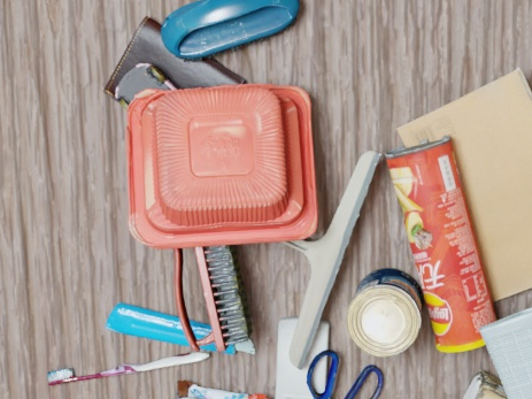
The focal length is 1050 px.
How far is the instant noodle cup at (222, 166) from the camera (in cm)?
102.6
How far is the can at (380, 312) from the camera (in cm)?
108.9
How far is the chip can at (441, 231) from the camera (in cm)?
108.3
